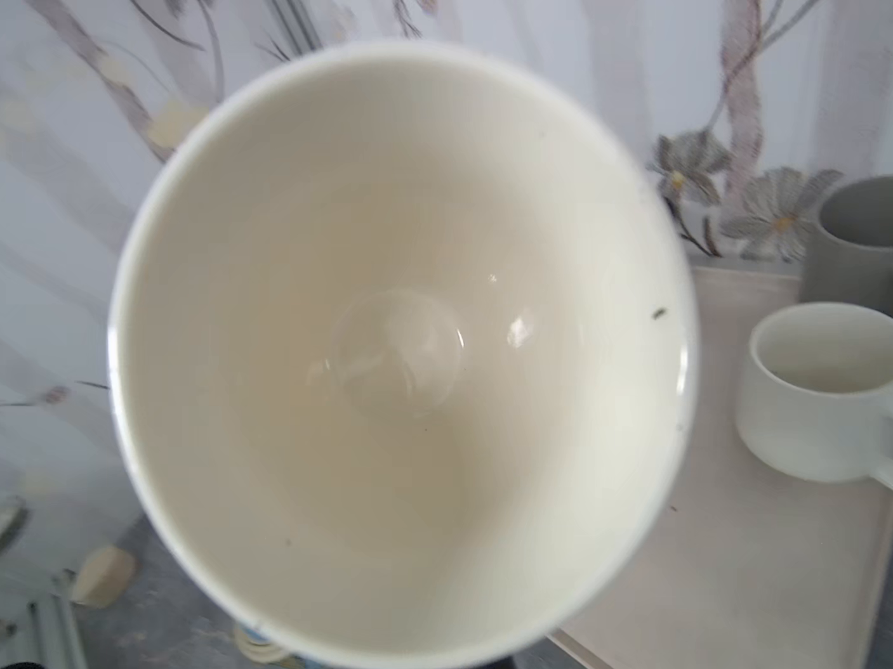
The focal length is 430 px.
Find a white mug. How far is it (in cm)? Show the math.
Pixel: (828, 408)
Opposite edges: (846, 481), (885, 314)
Span in pixels = √((885 − 846)² + (481 − 314)²) = 171 px
True span ≈ 10.5 cm
Depth = focal length × true span ÷ span in pixels = 430 × 10.5 ÷ 171 = 26.4 cm
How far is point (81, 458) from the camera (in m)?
0.58
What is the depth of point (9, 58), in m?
0.46
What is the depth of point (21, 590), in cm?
56.6
